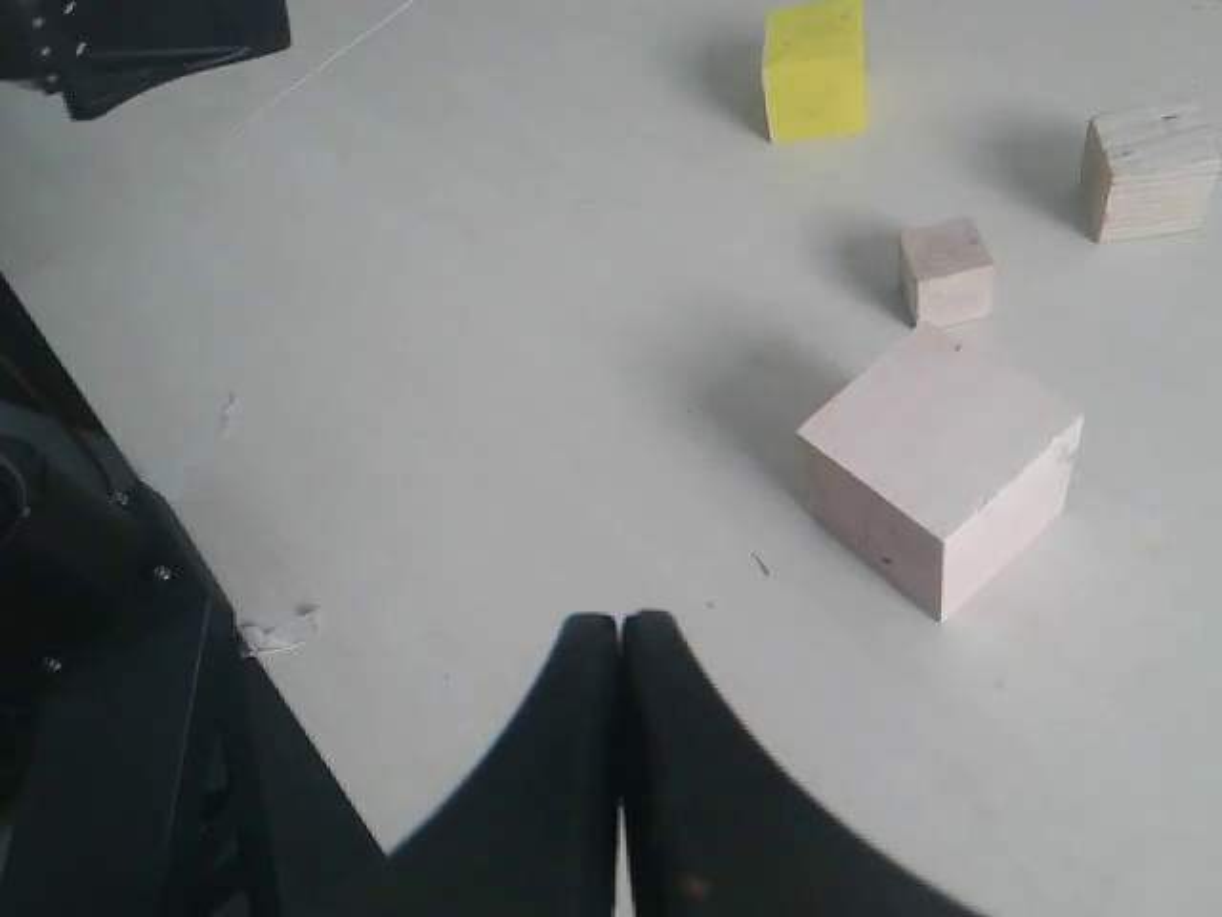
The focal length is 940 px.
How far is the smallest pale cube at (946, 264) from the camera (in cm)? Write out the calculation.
Real size ≈ 5.3 cm
Edges: (937, 225), (960, 322)
Size in pixels = √((960 − 937)² + (322 − 225)²) = 100 px
Distance from the camera = focal length × real size / size in pixels = 940 × 5.3 / 100 = 49.8 cm
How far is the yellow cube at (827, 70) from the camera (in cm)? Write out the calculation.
Real size ≈ 6.1 cm
Edges: (764, 72), (863, 69)
Size in pixels = √((863 − 764)² + (72 − 69)²) = 99 px
Distance from the camera = focal length × real size / size in pixels = 940 × 6.1 / 99 = 57.9 cm
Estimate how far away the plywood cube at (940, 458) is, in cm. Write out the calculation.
Real size ≈ 10.6 cm
Edges: (852, 547), (1022, 377)
Size in pixels = √((1022 − 852)² + (547 − 377)²) = 240 px
Distance from the camera = focal length × real size / size in pixels = 940 × 10.6 / 240 = 41.5 cm
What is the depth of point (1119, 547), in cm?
42.1
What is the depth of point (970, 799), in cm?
37.9
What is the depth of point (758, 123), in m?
0.65
